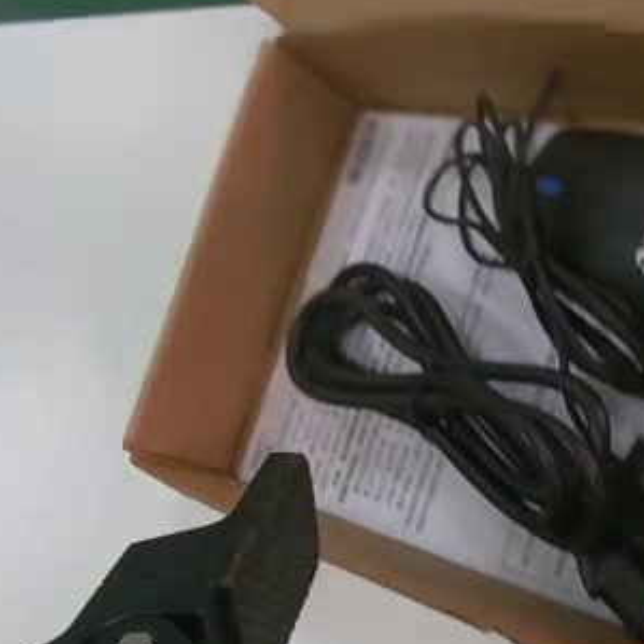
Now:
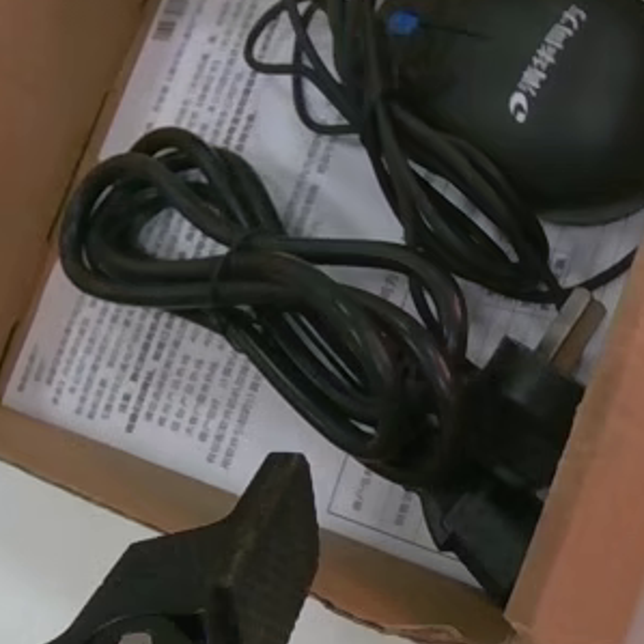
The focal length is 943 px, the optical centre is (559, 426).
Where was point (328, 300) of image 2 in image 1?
[502, 412]
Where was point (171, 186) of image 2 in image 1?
[366, 306]
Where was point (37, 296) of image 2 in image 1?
[262, 393]
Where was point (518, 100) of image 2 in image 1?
[642, 255]
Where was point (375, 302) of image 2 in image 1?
[539, 414]
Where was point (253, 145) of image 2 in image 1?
[428, 272]
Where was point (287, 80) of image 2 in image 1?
[456, 226]
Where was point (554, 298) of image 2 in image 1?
out of view
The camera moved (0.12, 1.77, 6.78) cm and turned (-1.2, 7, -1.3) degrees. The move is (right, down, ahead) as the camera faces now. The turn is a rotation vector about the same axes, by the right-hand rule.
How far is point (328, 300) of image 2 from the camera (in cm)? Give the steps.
Same point in image 1: (502, 412)
Lens distortion: small
With the camera's turn undone = (502, 412) rotated by (1.2, -7, 1.3) degrees = (385, 389)
Parallax in y = 389 − 300 = 89 px
Pixels from centre = 389 − 426 = -37 px
Depth = (focal length × move down − pixels from centre × move ahead) ÷ parallax = (943 × 1.77 − (-37) × 6.78) ÷ 89 = (1669.11 − (-250.86)) ÷ 89 = 1919.97 ÷ 89 = 21.6 cm
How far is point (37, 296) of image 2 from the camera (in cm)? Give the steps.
Same point in image 1: (262, 393)
Lens distortion: small
With the camera's turn undone = (262, 393) rotated by (1.2, -7, 1.3) degrees = (130, 363)
Parallax in x = 130 − 37 = 93 px
Pixels from centre = 130 − 559 = -429 px
Depth = (focal length × move right − pixels from centre × move ahead) ÷ parallax = (943 × 0.12 − (-429) × 6.78) ÷ 93 = (113.16 − (-2908.62)) ÷ 93 = 3021.78 ÷ 93 = 32.5 cm
